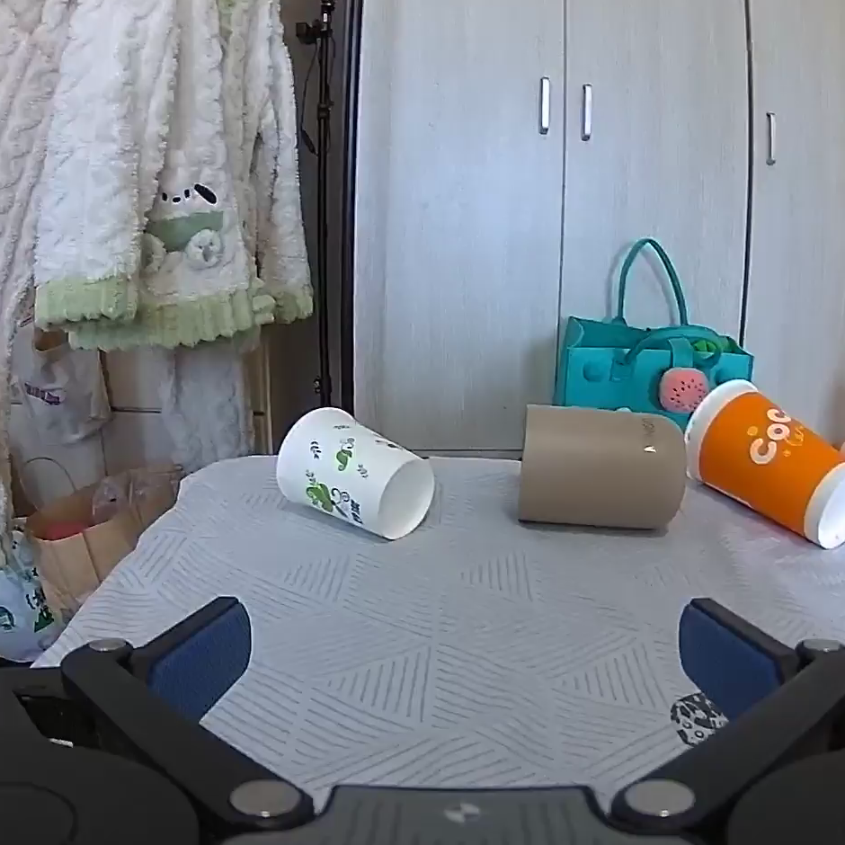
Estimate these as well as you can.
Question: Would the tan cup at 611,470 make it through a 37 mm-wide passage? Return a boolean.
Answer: False

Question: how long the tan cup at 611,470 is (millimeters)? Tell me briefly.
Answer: I'd put the tan cup at 611,470 at 103 mm.

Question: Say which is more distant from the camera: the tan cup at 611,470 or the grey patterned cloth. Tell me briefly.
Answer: Looks like the tan cup.

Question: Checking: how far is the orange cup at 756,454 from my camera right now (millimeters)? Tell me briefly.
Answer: That's 439 mm.

